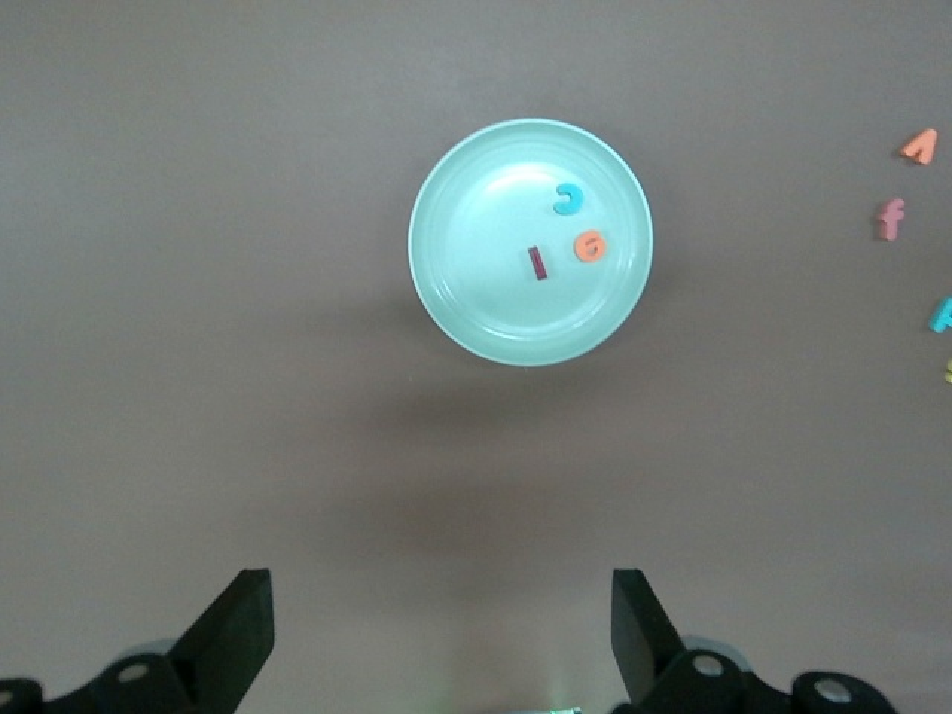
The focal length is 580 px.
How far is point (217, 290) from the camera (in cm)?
50.5
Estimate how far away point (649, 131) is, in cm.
46.4
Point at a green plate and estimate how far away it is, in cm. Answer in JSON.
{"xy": [524, 185], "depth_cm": 47.0}
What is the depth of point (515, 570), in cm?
59.0
